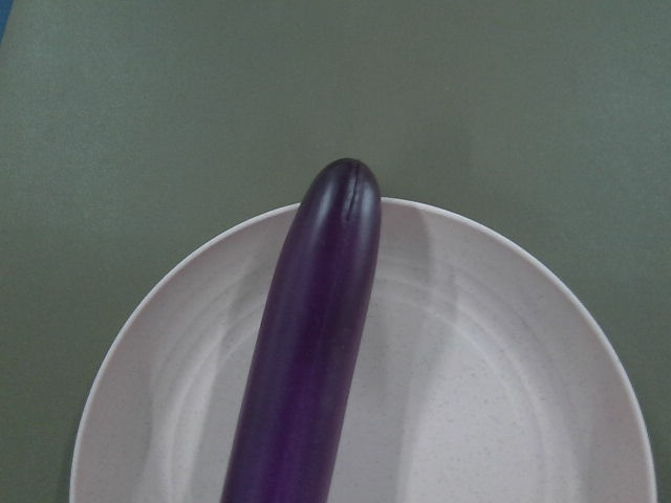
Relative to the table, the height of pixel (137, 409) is 1.7 centimeters.
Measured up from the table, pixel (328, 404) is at 5.1 centimeters.
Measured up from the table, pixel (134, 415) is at 1.7 centimeters.
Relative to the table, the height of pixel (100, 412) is 2.8 centimeters.
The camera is 23.3 centimeters above the table.
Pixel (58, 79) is 0.0 centimeters above the table.
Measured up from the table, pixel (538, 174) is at 0.0 centimeters.
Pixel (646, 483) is 2.9 centimeters above the table.
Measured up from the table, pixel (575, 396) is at 1.8 centimeters.
